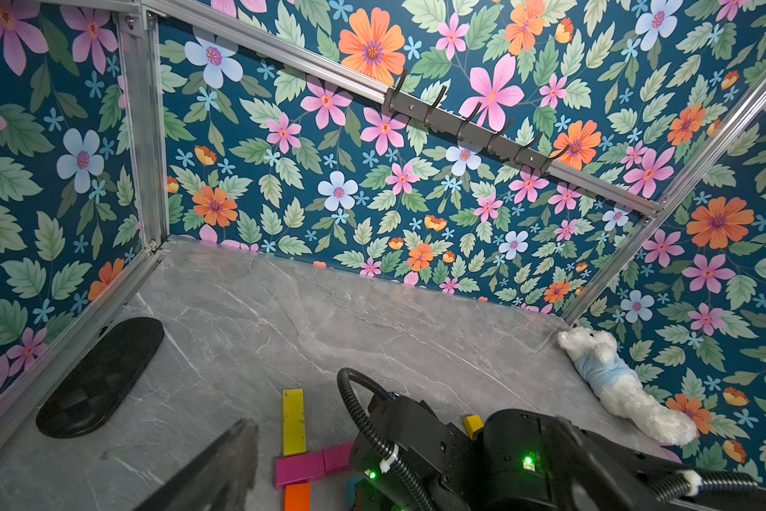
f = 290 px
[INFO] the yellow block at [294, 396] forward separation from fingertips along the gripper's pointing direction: 10 in.
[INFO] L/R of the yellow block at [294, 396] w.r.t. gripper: Left.
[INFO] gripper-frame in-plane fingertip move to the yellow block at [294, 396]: Left 7 in and down 11 in.
